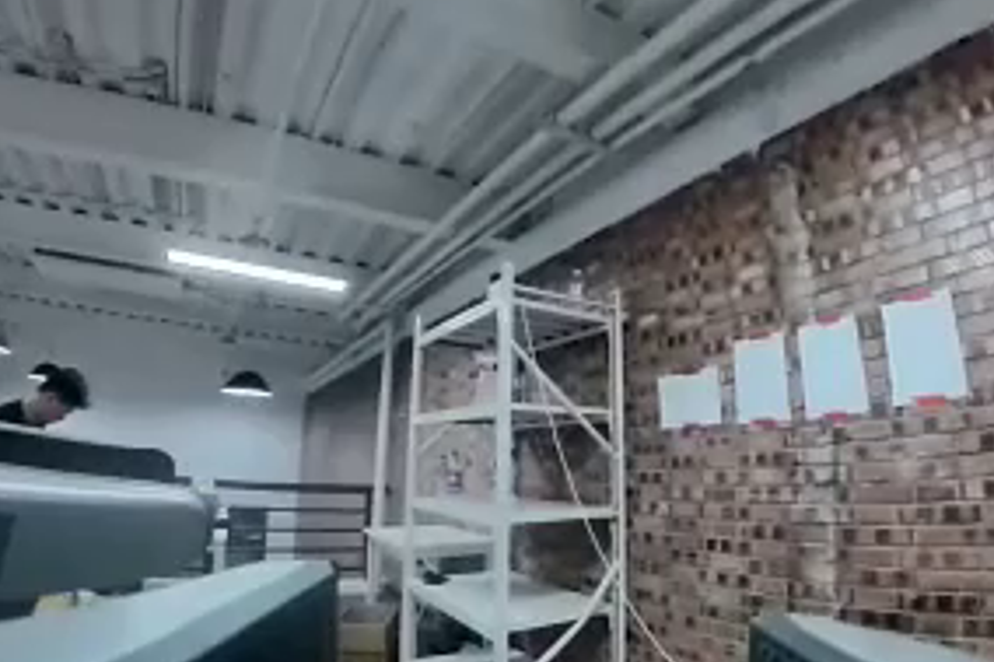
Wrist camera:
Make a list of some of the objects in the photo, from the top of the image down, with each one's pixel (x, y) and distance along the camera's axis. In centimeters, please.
1. white paper sheet: [925, 352], 125.9 cm
2. white paper sheet: [761, 366], 171.8 cm
3. white paper sheet: [834, 380], 148.6 cm
4. white paper sheet: [684, 401], 198.8 cm
5. white metal shelf: [477, 513], 198.3 cm
6. white metal shelf: [428, 541], 268.3 cm
7. white metal shelf: [530, 604], 208.1 cm

